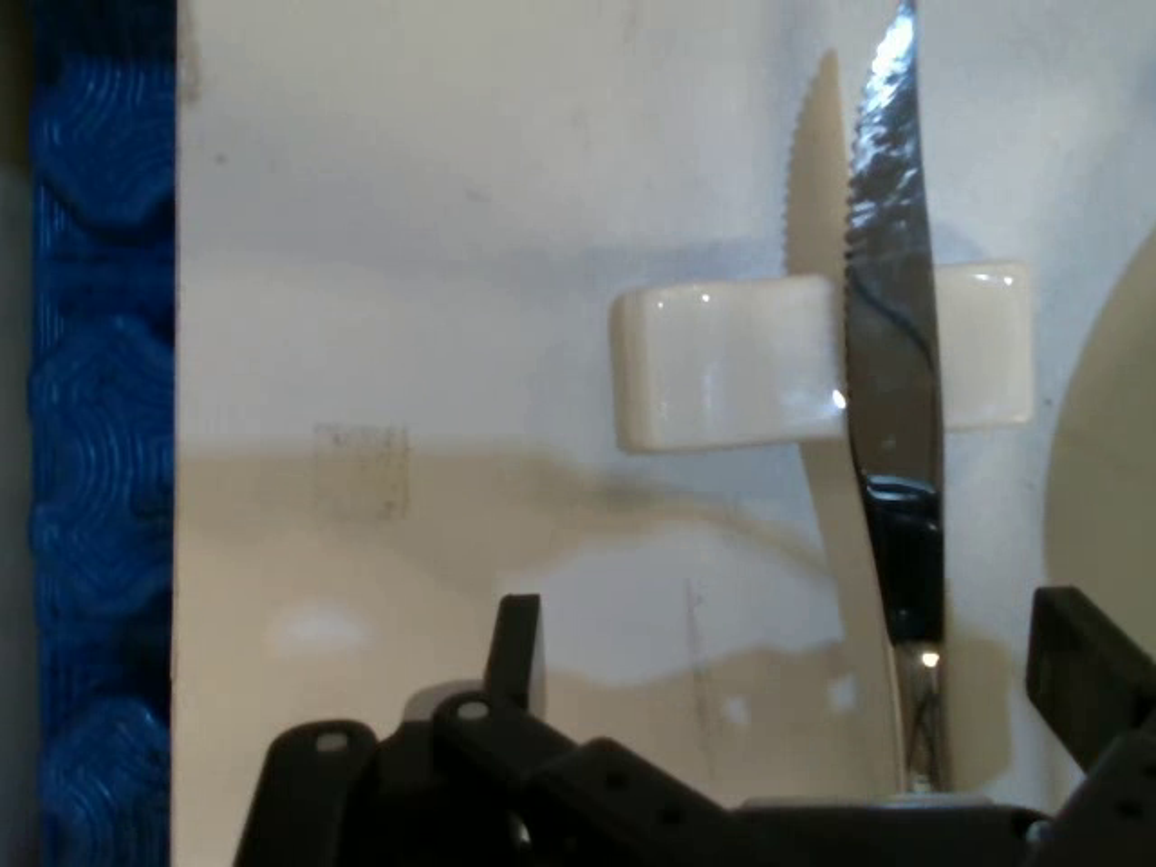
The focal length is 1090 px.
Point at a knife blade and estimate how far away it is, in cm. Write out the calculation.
Location: (889, 288)
Edge pixels: (847, 399), (939, 394)
Size in the image = √((939 - 847)² + (399 - 394)²) = 92 px
Real size ≈ 1.7 cm
Depth = focal length · real size / size in the image = 1090 · 1.7 / 92 = 20.1 cm
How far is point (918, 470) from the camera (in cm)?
20.8
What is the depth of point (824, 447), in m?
0.222
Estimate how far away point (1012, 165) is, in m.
0.220
